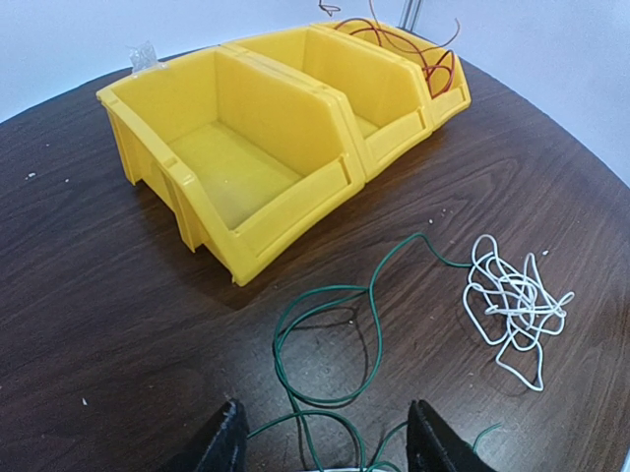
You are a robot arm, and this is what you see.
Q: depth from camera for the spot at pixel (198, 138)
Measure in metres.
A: 0.283
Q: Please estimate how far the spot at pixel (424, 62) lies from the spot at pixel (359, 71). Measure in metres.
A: 0.117
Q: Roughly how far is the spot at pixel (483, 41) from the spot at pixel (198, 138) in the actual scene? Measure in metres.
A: 0.632
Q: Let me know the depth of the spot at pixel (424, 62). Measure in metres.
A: 0.359
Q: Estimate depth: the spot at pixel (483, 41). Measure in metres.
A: 0.560
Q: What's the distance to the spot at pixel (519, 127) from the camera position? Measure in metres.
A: 0.420
